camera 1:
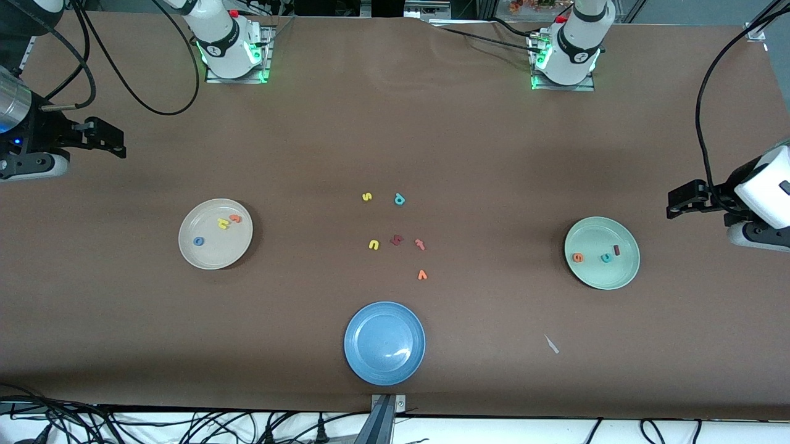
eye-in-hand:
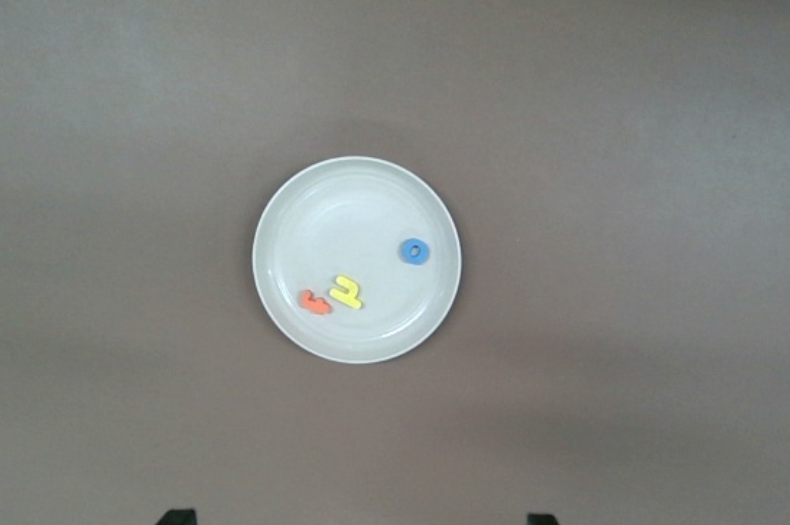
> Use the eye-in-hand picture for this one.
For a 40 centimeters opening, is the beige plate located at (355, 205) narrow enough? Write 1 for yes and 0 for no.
1
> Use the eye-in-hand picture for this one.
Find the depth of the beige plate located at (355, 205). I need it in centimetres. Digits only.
53.8
